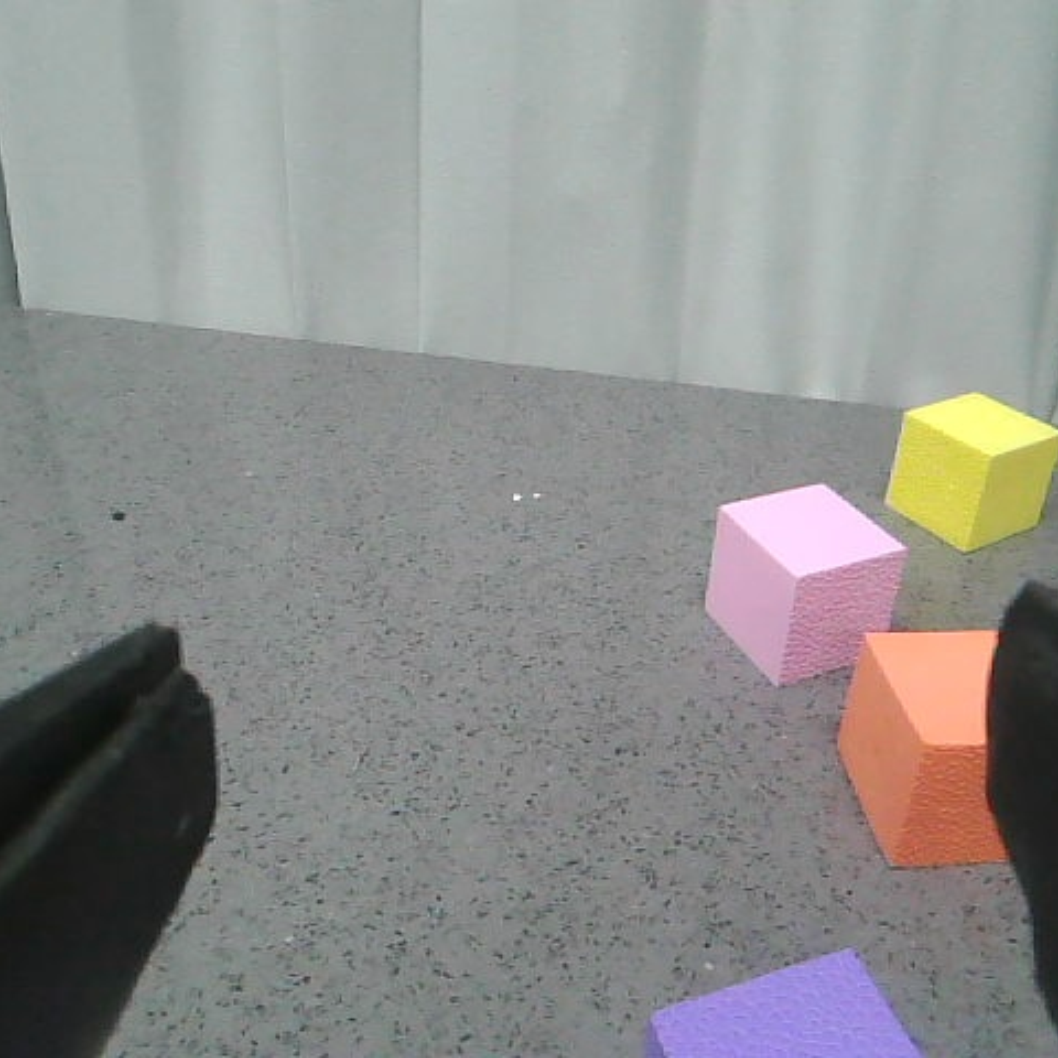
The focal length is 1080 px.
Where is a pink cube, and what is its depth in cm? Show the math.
Position in the image: (807, 571)
Opposite edges: (734, 638), (861, 512)
Apparent size = sqrt((861 - 734)^2 + (638 - 512)^2) = 179 px
True size ≈ 8.1 cm
Distance = focal length * true size / apparent size = 1080 * 8.1 / 179 = 48.9 cm
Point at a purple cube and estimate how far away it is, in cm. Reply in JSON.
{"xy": [821, 1008], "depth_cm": 27.5}
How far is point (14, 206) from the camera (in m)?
0.747
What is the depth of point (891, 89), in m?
0.657
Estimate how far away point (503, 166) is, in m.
0.696
